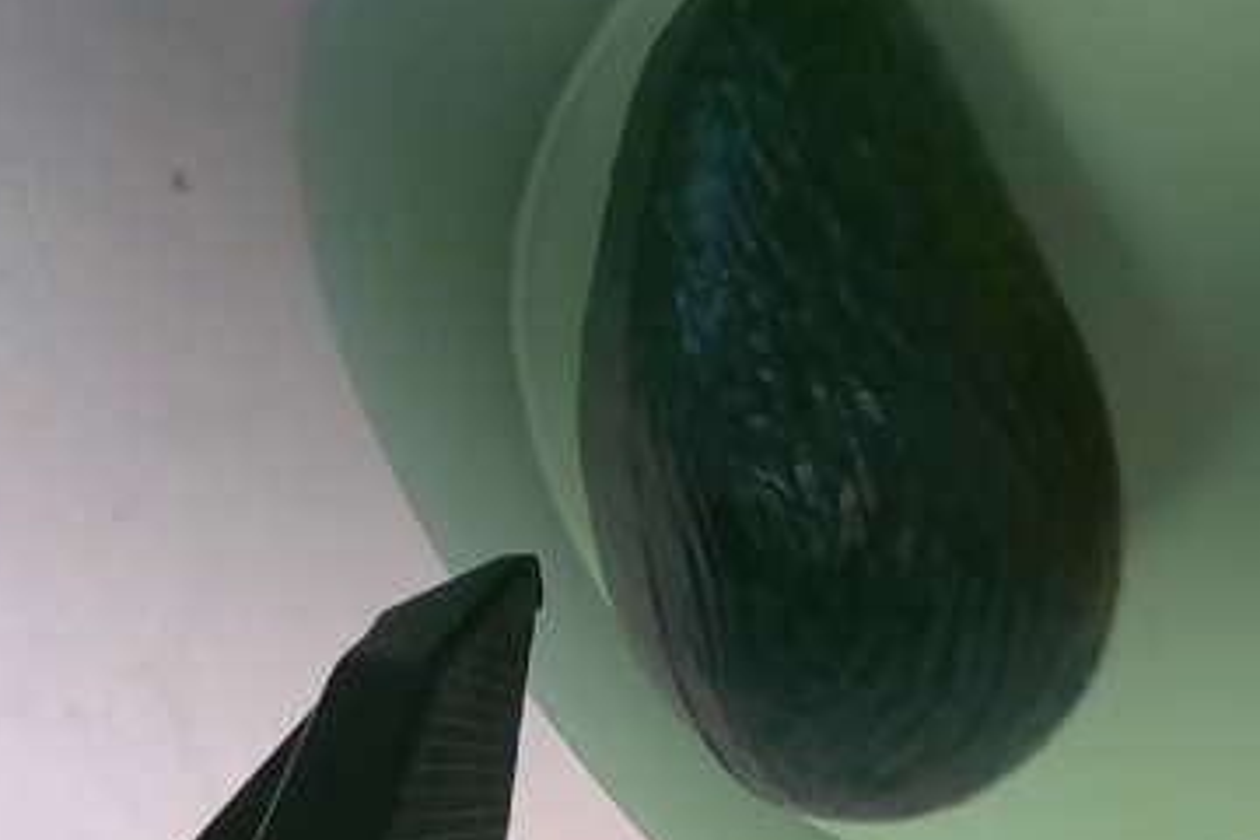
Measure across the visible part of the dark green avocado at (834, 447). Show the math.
Real span ~ 8.9 cm
Edge pixels: (644, 67), (1000, 778)
Apparent span = sqrt((1000 - 644)**2 + (778 - 67)**2) = 795 px
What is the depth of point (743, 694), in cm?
14.7
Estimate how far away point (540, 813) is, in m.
0.200
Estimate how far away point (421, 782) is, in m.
0.094
